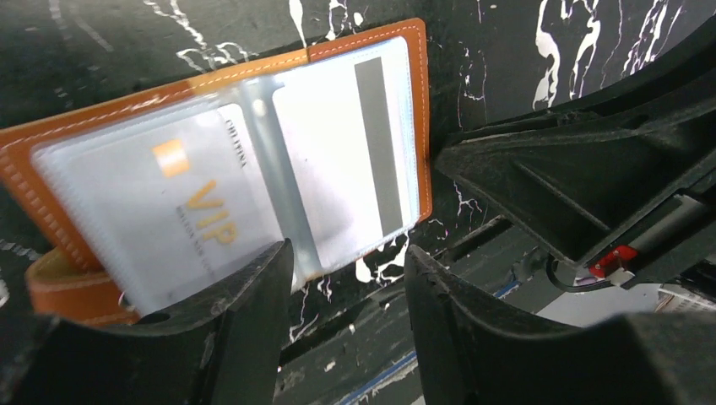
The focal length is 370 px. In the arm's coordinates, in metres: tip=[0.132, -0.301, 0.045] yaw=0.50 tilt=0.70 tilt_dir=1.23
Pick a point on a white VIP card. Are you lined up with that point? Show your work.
White VIP card: pixel (155, 179)
Spot straight below the gripper: (323, 230)
Gap right in the image ~ -0.061 m
Gap up in the image ~ 0.037 m
Image right, in the arm's axes = (cos(yaw), sin(yaw)) = (cos(0.50), sin(0.50)) = (0.878, 0.479)
Image up, in the arm's axes = (-sin(yaw), cos(yaw)) = (-0.479, 0.878)
Move = gap right * image right + gap up * image up = -0.061 * (0.878, 0.479) + 0.037 * (-0.479, 0.878) = (-0.071, 0.003) m
New position = tip + move = (0.132, -0.301) + (-0.071, 0.003) = (0.061, -0.298) m
Distance to move = sqrt((-0.071)**2 + 0.003**2) = 0.071 m
Lined up (within 0.02 m)? 0.071 >= 0.02, so no
